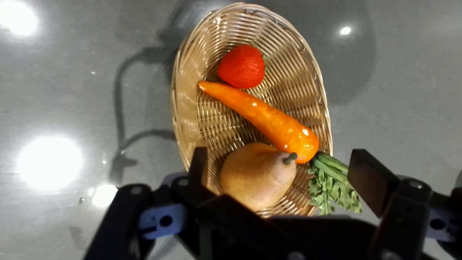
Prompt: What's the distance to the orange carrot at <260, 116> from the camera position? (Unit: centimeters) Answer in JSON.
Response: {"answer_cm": 27}

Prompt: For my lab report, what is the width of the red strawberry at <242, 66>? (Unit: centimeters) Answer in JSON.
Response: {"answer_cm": 5}

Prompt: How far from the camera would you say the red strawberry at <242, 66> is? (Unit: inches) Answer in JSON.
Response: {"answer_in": 10}

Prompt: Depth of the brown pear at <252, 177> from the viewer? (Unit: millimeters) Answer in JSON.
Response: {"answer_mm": 227}

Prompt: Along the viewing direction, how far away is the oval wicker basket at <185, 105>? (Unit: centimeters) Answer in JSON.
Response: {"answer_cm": 25}

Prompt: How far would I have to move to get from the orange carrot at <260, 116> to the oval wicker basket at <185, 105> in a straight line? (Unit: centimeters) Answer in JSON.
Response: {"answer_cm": 8}

